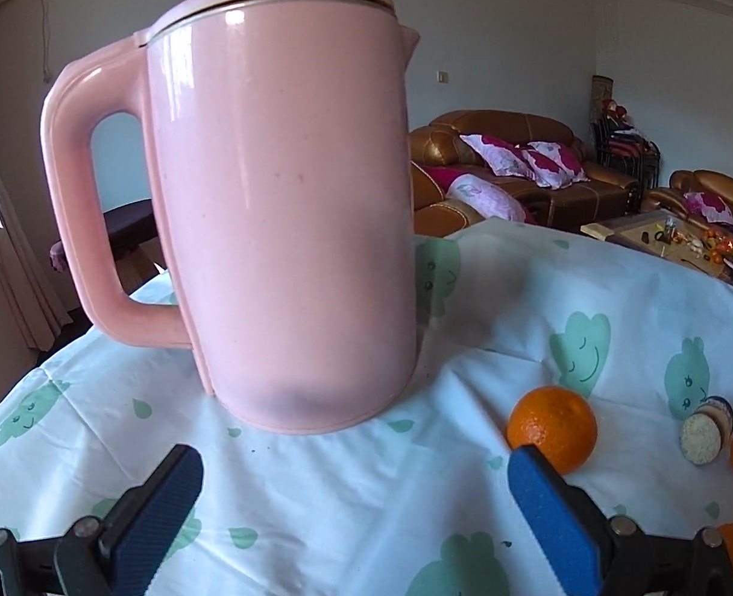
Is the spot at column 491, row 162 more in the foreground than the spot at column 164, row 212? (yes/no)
No
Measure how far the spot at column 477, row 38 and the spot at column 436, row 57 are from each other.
roughly 492 mm
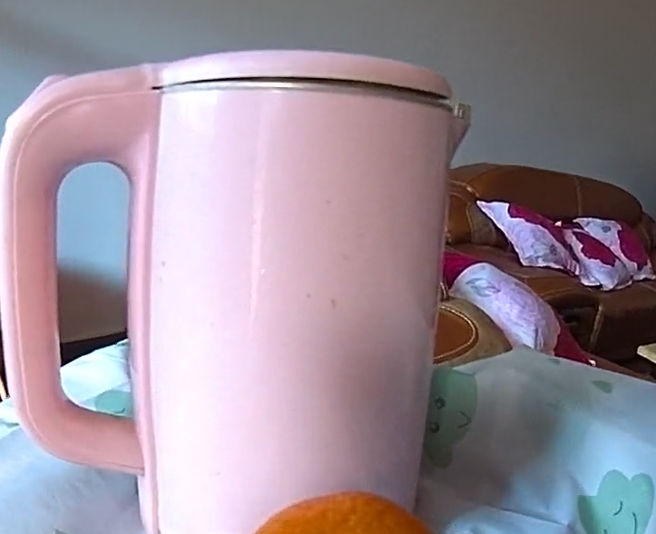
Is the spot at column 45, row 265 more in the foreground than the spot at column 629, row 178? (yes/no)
Yes
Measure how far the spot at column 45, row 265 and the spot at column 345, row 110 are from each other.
roughly 122 mm
